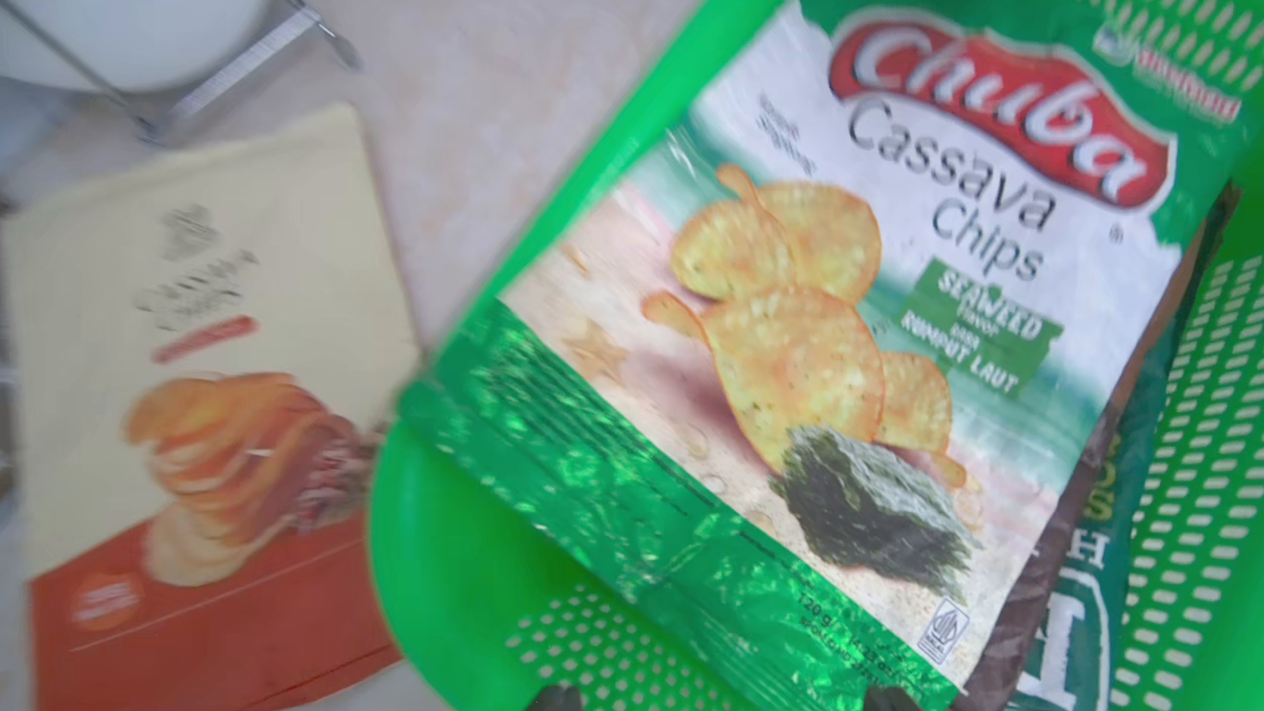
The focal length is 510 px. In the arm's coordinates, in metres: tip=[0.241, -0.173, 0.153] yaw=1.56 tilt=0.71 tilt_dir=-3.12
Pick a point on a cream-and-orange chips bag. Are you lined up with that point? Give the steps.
Cream-and-orange chips bag: at (210, 316)
Spot straight below the gripper: (711, 640)
Error right in the image ≈ -0.251 m
Error up in the image ≈ 0.132 m
Image right, in the arm's axes = (cos(yaw), sin(yaw)) = (cos(1.56), sin(1.56)) = (0.011, 1.000)
Image up, in the arm's axes = (-sin(yaw), cos(yaw)) = (-1.000, 0.011)
Move = error right × image right + error up × image up = -0.251 × (0.011, 1.000) + 0.132 × (-1.000, 0.011) = (-0.135, -0.250) m
Goal = tip + move = (0.241, -0.173) + (-0.135, -0.250) = (0.106, -0.423) m
Distance to move = √((-0.135)² + (-0.250)²) = 0.284 m
Lined up (within 0.02 m)? 0.284 ≥ 0.02, so no
